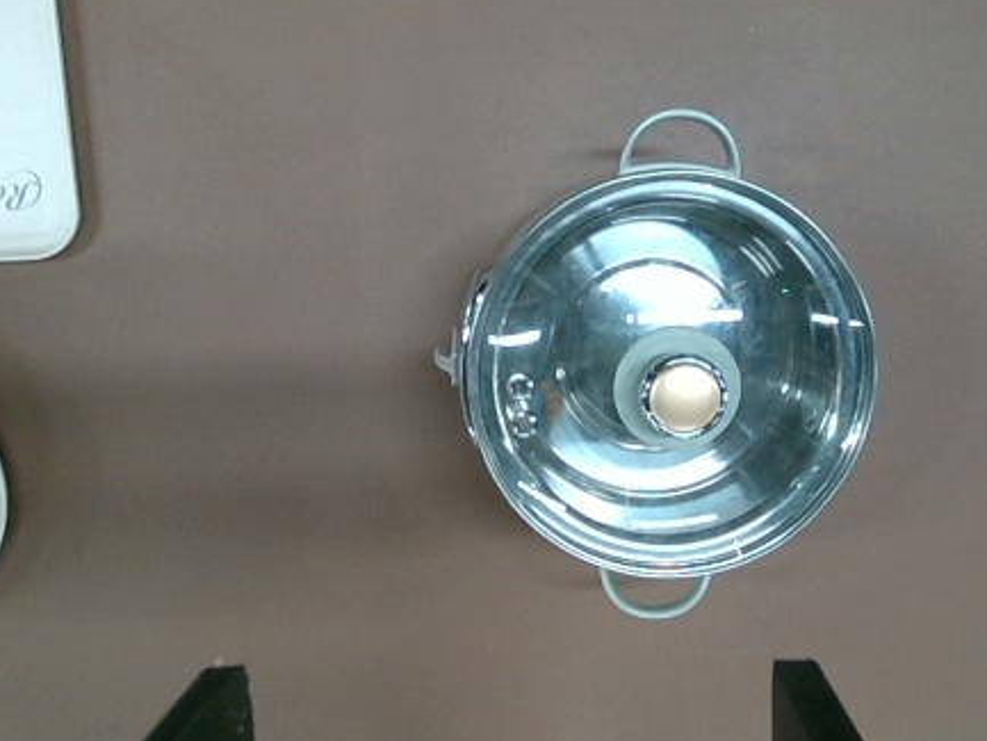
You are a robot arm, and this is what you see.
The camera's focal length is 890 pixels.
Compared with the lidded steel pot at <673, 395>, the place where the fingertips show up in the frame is lower.
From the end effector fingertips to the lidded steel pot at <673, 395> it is 0.32 m.
